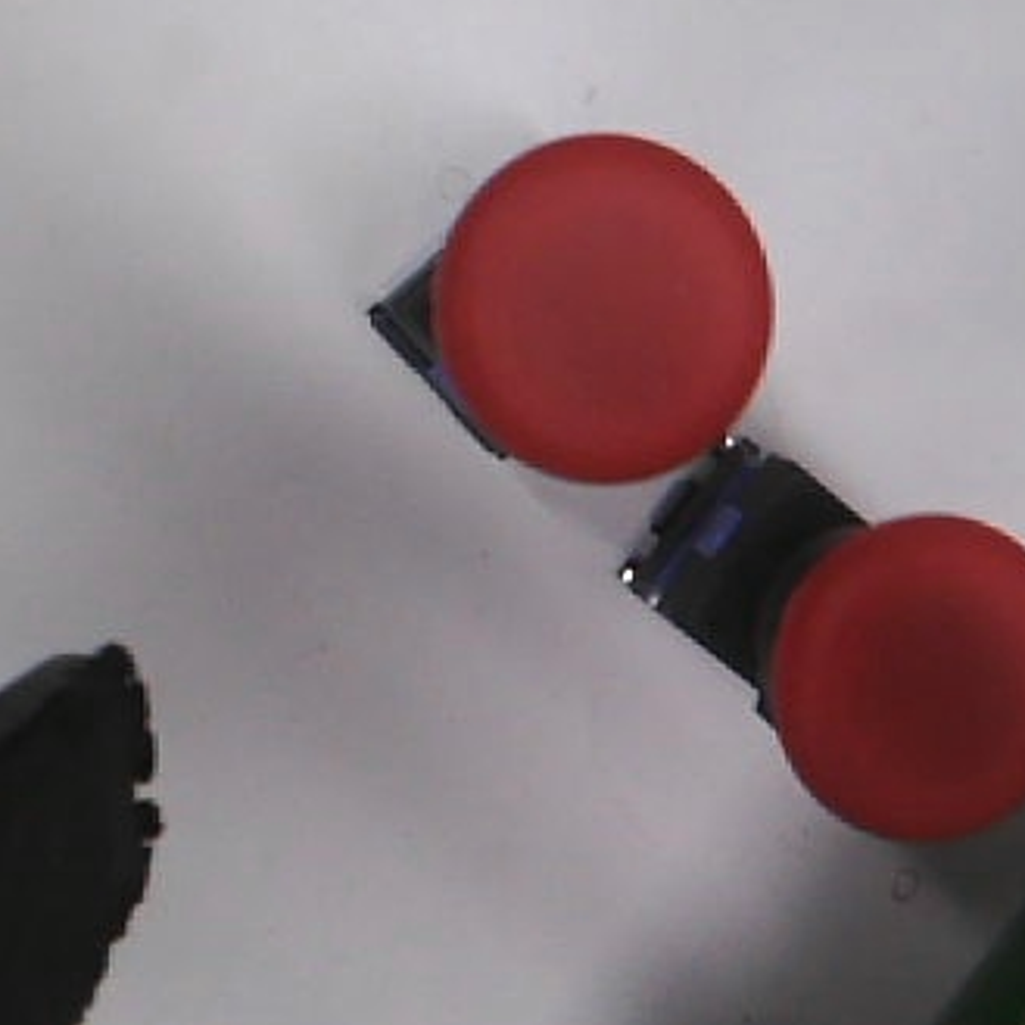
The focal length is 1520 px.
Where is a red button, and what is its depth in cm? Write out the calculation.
Location: (602, 288)
Endpoints: (602, 135), (602, 481)
Apparent size = 481 - 135 = 346 px
Real size ≈ 3.9 cm
Depth = focal length * real size / apparent size = 1520 * 3.9 / 346 = 17.1 cm
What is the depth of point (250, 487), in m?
0.235
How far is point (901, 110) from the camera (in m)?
0.256
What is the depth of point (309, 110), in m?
0.234
